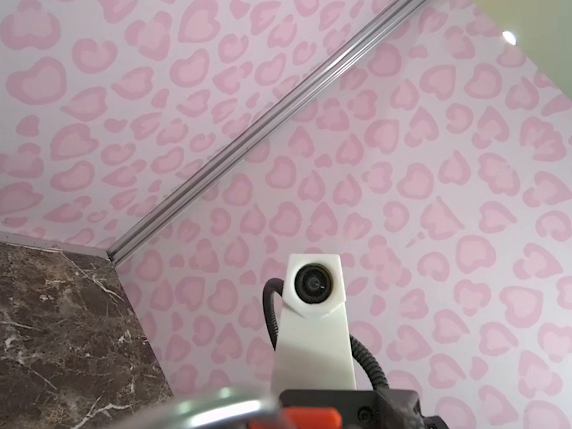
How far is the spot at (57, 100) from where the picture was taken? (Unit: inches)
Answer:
22.4 inches
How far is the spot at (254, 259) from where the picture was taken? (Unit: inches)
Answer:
34.3 inches
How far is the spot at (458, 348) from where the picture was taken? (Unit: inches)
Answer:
29.0 inches
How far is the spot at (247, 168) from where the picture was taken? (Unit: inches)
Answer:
35.8 inches
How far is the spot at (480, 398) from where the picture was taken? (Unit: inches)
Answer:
28.0 inches
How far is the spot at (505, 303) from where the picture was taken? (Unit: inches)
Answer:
28.7 inches
